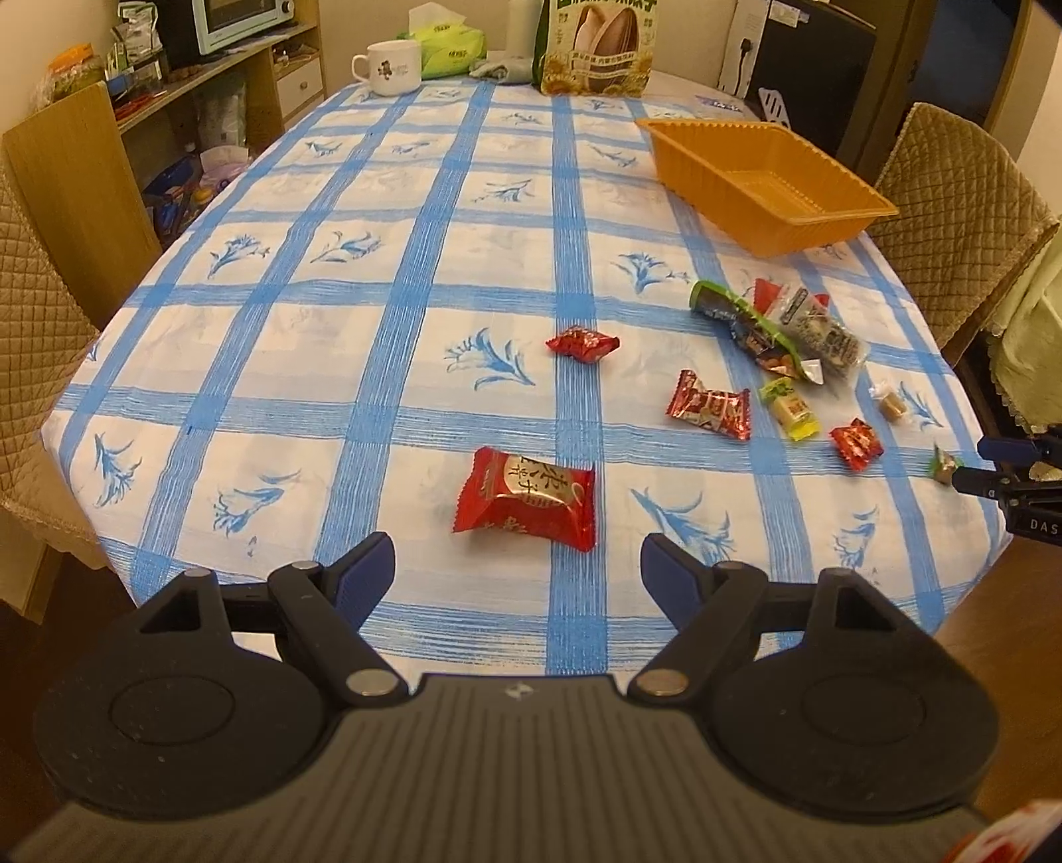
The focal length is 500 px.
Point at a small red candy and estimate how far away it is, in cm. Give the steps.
Location: (581, 342)
Opposite edges: (554, 336), (609, 352)
Size in the image = sqrt((609 - 554)**2 + (352 - 336)**2) = 57 px
Physical size ~ 3.7 cm
Distance from the camera = focal length * physical size / size in the image = 500 * 3.7 / 57 = 32.5 cm
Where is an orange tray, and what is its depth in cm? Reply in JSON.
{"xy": [768, 187], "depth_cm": 52.8}
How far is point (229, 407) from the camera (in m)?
0.28
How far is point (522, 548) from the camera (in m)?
0.24
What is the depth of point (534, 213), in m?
0.43
